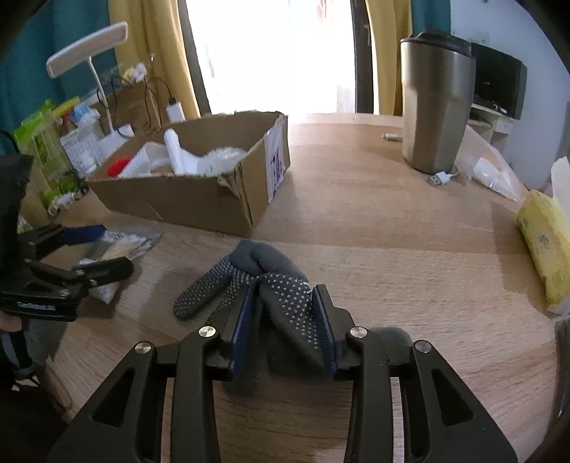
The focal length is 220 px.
Q1. Now find how far the spot at pixel <238, 71> is from the smooth wood-grain desk at <409, 249>.
A1. 1.851 m

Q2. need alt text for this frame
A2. Black gripper fingers over a crumpled dark cloth on a wooden table, with an open carton behind it.

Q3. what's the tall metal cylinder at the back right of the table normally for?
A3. probably holding trash or a drink

Q4. The spot at pixel <238, 346> vs the spot at pixel <452, 183>: is the first one nearer the camera?
A4. yes

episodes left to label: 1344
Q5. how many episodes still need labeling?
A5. There are 1344 episodes left to label.

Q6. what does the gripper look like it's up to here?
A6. reaching for a dark patterned cloth

